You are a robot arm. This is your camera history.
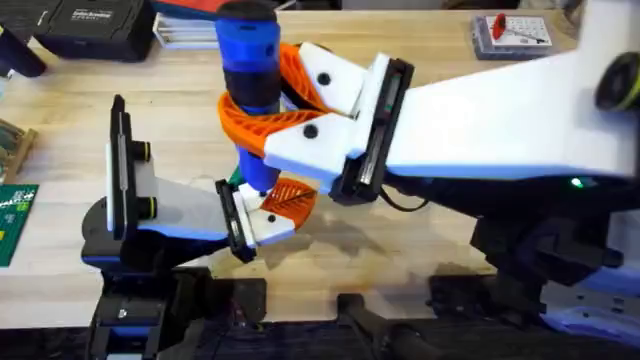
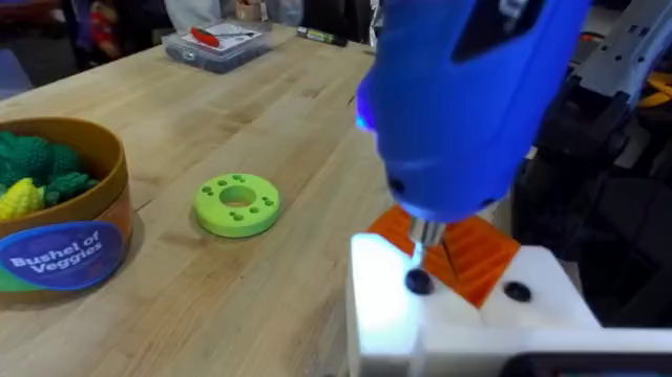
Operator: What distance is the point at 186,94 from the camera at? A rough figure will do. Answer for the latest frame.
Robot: 62 centimetres
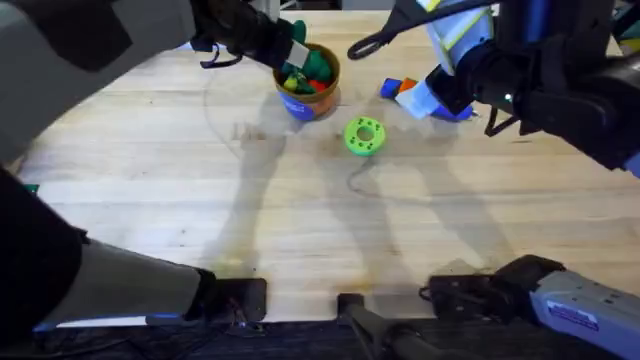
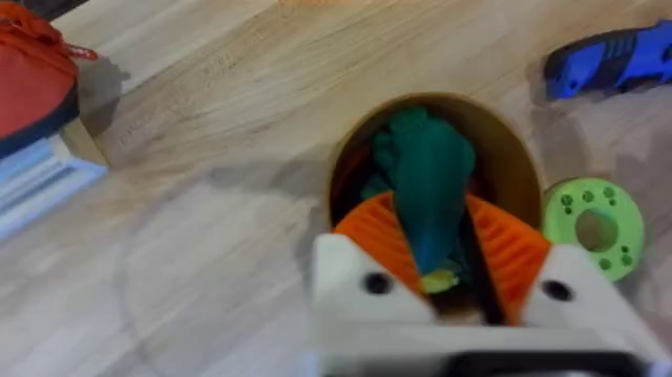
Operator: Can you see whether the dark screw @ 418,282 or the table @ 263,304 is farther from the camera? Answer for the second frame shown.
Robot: The table
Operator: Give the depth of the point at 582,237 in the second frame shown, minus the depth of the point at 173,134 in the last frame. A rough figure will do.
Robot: 11 centimetres
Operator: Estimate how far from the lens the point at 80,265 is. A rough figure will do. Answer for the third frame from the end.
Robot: 29 centimetres
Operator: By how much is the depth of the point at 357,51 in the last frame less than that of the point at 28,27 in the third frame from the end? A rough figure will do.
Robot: 238 centimetres
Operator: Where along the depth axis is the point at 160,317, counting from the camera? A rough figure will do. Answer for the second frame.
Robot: 30 centimetres
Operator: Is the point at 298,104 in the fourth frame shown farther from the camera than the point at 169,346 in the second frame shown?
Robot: Yes
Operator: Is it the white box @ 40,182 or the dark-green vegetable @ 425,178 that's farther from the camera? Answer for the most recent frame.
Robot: The white box
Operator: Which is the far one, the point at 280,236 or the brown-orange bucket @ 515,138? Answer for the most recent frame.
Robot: The point at 280,236
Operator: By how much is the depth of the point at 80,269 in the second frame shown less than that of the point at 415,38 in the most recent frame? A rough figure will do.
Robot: 6 centimetres
